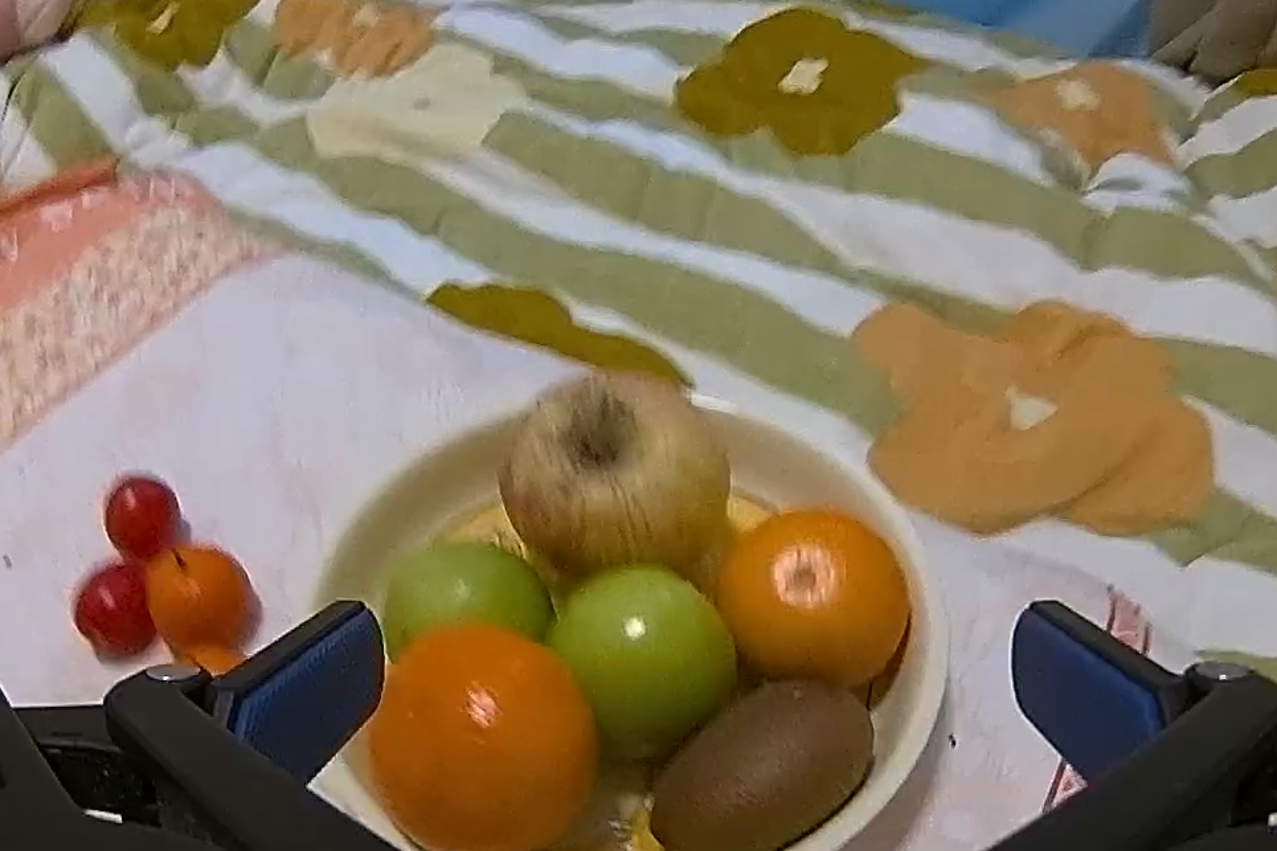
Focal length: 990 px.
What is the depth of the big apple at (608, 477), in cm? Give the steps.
True size ≈ 7.2 cm
Opposite edges: (499, 476), (731, 480)
Size in the image = √((731 − 499)² + (480 − 476)²) = 232 px
Distance from the camera = focal length × true size / size in the image = 990 × 7.2 / 232 = 30.7 cm
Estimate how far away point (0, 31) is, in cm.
95.2
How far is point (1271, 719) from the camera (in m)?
0.08
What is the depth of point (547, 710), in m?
0.22
